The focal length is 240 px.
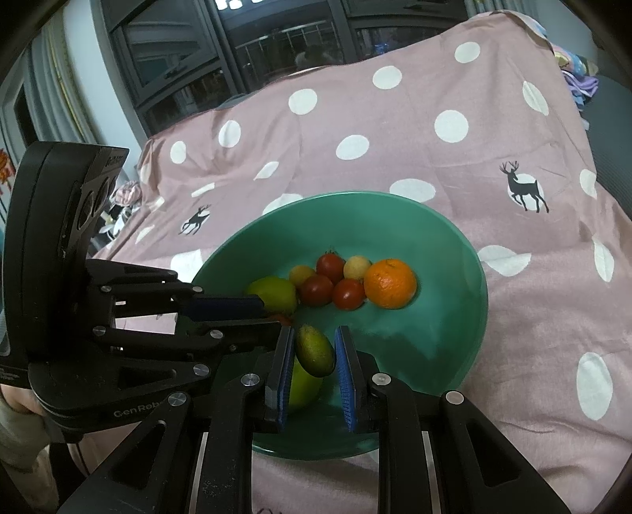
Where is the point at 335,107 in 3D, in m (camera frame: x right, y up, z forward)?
(0.047, 0.355, 0.446)

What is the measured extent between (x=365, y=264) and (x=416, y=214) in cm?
6.9

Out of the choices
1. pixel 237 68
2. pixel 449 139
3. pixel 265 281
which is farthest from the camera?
pixel 237 68

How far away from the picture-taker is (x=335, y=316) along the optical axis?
21.3cm

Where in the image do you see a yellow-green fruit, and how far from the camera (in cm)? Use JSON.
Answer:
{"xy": [302, 386], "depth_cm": 14.8}

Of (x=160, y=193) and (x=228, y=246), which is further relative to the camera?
(x=160, y=193)

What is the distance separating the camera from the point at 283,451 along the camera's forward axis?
8.0 cm

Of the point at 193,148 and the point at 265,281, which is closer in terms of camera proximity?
the point at 265,281

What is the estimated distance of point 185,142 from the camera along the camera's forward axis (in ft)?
1.820

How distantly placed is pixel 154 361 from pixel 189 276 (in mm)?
245

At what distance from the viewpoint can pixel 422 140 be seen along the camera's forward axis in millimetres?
376

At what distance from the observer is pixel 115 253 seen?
0.485 meters

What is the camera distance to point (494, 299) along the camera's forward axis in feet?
0.563

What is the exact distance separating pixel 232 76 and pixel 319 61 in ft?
1.402

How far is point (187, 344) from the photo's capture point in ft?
0.327

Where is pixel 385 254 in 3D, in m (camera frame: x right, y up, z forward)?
(0.065, 0.014, 0.216)

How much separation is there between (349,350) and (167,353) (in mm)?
83

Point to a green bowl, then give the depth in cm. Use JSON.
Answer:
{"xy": [434, 336], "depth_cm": 16.2}

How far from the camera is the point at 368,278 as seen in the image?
0.198 meters

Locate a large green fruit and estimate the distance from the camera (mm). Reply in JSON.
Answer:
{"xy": [274, 293], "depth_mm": 210}
